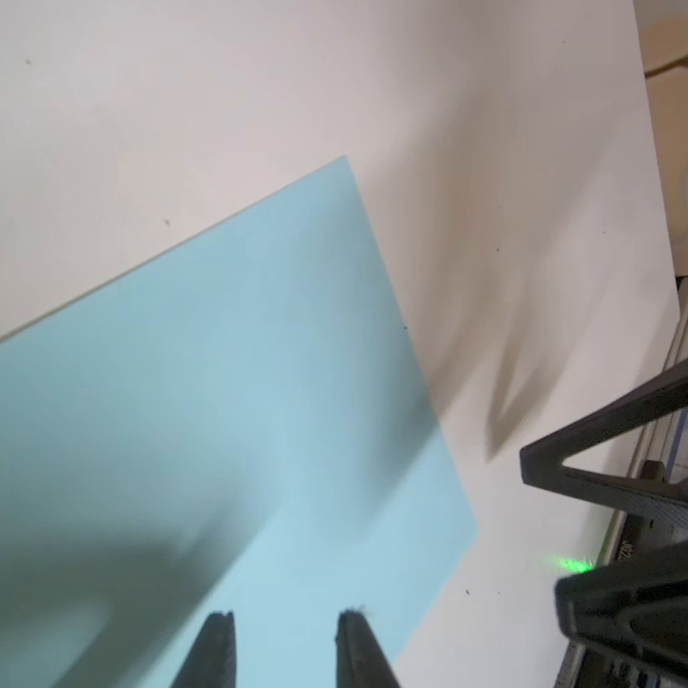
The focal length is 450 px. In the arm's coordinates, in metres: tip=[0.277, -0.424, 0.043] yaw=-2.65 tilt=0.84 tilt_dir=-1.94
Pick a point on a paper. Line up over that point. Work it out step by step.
Paper: at (133, 398)
Where the gripper would land: (225, 595)
Offset right in the picture ≈ -0.026 m
Offset up in the picture ≈ 0.048 m
Picture right, in the arm's axes = (cos(yaw), sin(yaw)) = (cos(-2.65), sin(-2.65)) = (-0.882, -0.472)
Picture up, in the arm's axes = (-sin(yaw), cos(yaw)) = (0.472, -0.882)
Move = offset right * picture right + offset up * picture up = -0.026 * (-0.882, -0.472) + 0.048 * (0.472, -0.882) = (0.046, -0.030) m
Goal = tip + move = (0.277, -0.424) + (0.046, -0.030) = (0.323, -0.454) m
Distance to move = sqrt(0.046^2 + (-0.030)^2) = 0.055 m
Lined up before moving (within 0.02 m)? 0.055 >= 0.02, so no
